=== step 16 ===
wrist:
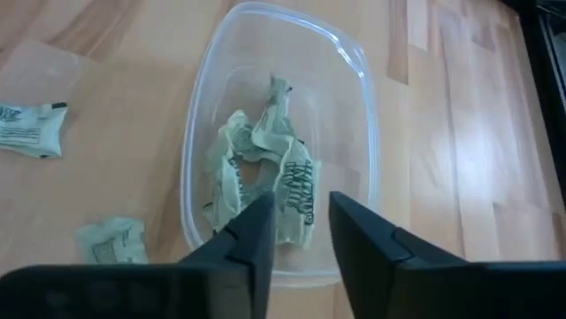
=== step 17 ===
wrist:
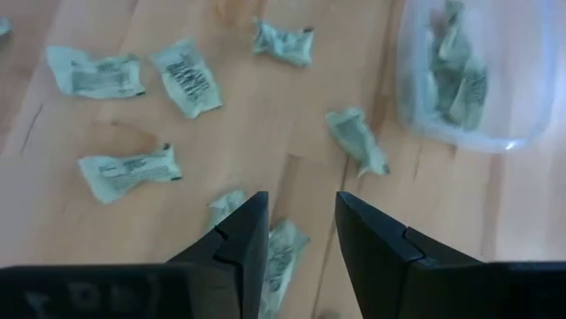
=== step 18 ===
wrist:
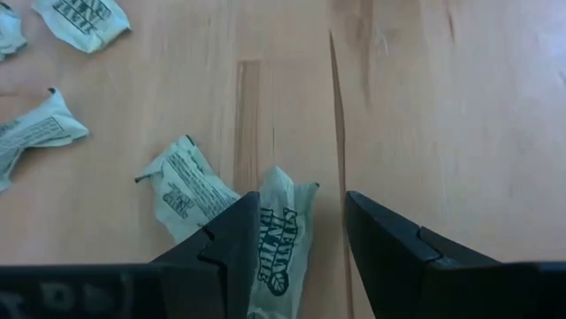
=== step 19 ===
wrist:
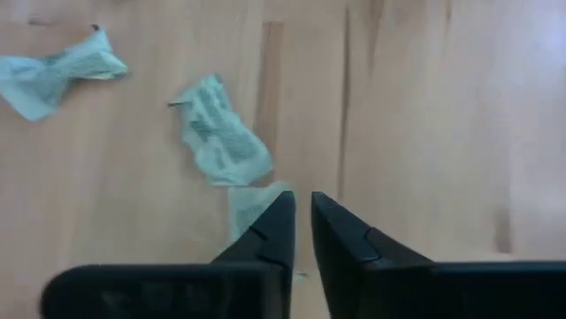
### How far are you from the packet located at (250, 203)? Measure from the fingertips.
~3.7 cm

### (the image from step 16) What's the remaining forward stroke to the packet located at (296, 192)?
~3.9 cm

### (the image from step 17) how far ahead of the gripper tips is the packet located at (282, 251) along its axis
~5.9 cm

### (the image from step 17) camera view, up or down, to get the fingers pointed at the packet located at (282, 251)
down

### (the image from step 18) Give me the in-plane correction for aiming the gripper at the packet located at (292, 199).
left 0.6 cm, then up 0.4 cm

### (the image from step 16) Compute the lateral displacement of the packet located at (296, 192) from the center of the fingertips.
left 0.2 cm

